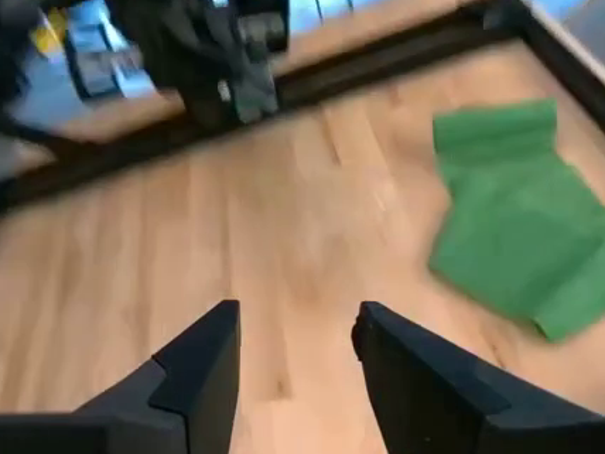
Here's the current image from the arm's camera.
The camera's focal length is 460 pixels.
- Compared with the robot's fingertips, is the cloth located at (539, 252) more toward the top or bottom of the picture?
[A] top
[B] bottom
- A
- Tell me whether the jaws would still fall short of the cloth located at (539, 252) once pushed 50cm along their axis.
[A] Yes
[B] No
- B
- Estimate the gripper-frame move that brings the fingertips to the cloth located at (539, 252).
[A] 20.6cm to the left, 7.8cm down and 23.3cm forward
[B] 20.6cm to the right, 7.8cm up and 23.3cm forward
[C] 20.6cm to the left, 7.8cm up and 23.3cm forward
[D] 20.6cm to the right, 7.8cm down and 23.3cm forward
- D
